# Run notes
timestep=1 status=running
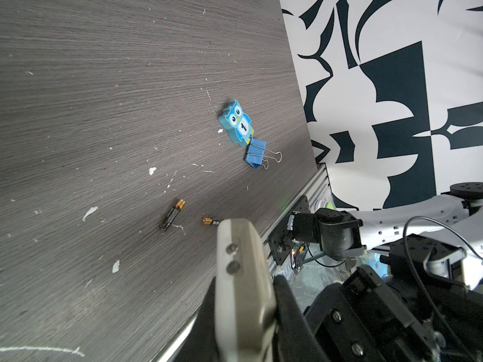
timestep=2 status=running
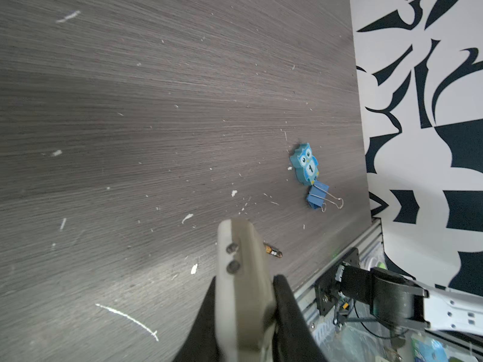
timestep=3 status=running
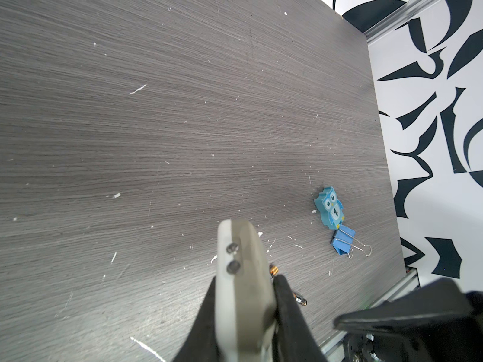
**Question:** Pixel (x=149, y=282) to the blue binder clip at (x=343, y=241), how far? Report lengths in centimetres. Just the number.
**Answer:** 34.6

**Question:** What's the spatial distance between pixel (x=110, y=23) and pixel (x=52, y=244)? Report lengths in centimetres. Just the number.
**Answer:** 22.5

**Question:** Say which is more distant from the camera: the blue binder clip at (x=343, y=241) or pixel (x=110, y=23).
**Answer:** blue binder clip at (x=343, y=241)

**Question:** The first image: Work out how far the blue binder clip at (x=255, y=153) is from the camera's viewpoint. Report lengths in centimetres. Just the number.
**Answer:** 39.3

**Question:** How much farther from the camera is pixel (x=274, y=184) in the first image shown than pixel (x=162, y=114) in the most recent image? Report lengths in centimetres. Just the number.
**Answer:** 21.4

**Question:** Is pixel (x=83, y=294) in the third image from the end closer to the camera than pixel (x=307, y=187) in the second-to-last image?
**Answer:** yep

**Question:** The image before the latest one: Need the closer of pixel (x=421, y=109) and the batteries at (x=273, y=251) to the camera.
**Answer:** batteries at (x=273, y=251)

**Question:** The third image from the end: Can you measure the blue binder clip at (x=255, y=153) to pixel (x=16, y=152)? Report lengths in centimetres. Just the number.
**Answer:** 30.9

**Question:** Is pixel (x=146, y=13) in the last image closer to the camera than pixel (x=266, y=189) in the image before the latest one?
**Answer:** yep

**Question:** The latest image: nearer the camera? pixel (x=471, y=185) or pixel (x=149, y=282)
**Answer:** pixel (x=149, y=282)

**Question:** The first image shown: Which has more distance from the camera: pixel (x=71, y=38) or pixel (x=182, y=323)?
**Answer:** pixel (x=182, y=323)

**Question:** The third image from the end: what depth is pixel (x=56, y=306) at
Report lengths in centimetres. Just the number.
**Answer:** 18.9

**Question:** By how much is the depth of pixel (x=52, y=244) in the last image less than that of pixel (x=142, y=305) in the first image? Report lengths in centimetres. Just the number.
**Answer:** 5.7

